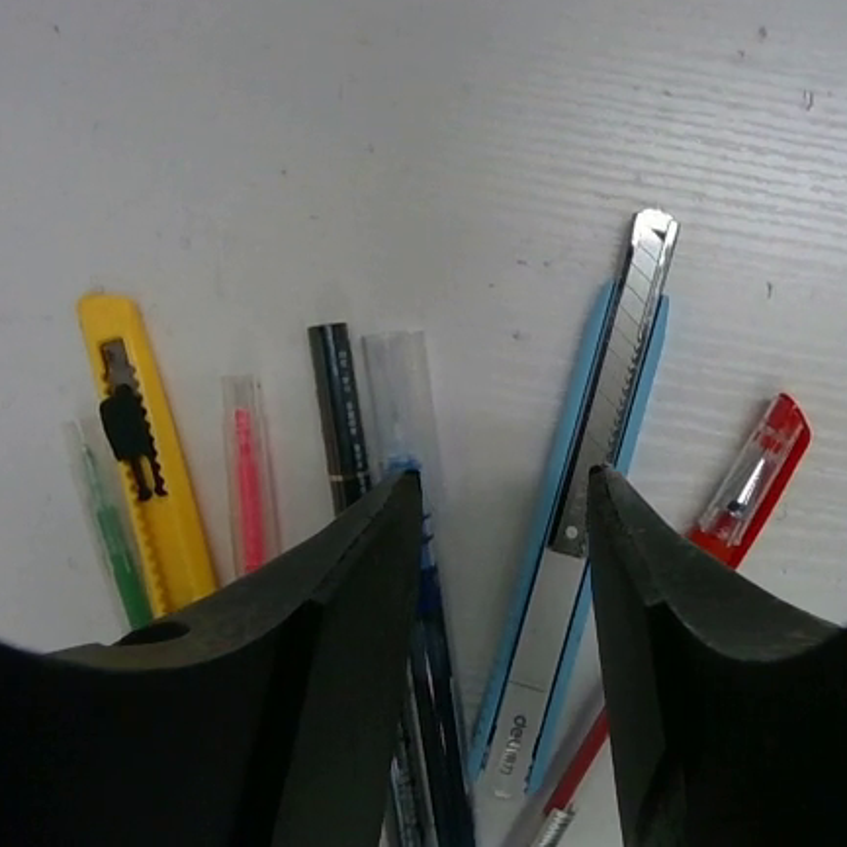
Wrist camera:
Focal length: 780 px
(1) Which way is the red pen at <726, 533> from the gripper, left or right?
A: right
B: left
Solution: A
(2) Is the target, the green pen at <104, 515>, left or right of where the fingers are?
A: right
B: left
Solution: B
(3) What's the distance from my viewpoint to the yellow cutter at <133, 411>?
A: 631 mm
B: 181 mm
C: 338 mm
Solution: B
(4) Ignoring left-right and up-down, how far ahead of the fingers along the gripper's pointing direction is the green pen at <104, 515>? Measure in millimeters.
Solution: 16 mm.
